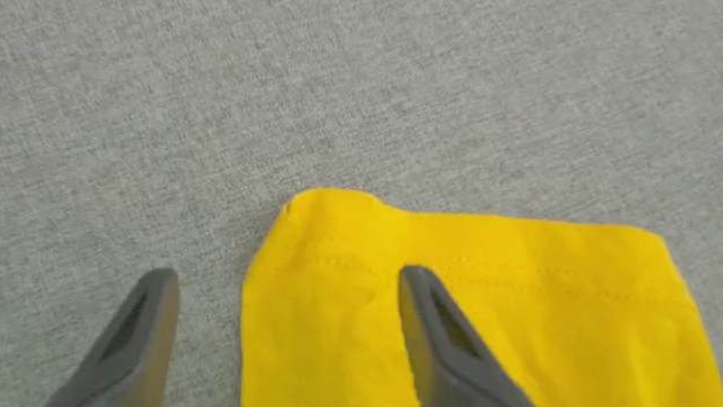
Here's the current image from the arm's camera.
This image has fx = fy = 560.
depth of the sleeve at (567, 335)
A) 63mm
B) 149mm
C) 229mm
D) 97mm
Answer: B
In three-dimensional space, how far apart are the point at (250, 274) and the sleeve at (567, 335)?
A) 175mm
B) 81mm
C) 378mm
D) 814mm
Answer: B
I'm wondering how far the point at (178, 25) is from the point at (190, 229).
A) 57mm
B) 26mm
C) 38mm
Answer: A
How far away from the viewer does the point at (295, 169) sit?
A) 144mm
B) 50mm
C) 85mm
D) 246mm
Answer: A
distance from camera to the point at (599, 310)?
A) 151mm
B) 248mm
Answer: A
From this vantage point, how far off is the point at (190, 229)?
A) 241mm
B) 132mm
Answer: B
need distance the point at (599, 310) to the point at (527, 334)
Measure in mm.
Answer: 19mm.
